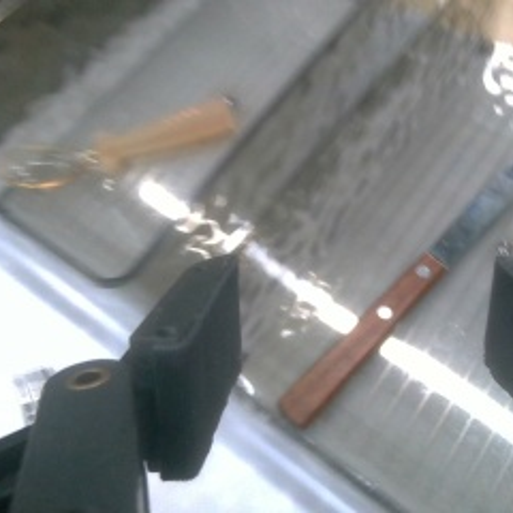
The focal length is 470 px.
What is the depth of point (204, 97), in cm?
28.6
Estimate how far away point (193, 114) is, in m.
0.259
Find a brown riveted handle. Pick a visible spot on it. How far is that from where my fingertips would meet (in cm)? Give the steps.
Where the fingertips would meet: at (358, 283), depth ~ 11.2 cm
Brown riveted handle: at (311, 392), depth ~ 20.0 cm
Ahead = object depth - fingertip depth = 20.0 - 11.2 = 8.8 cm
Right of the fingertips ~ -1.4 cm
Down from the fingertips ~ 5.2 cm
Distance = sqrt(ahead**2 + right**2 + down**2) = sqrt(8.8**2 + (-1.4)**2 + 5.2**2) = 10.3 cm
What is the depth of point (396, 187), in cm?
25.1
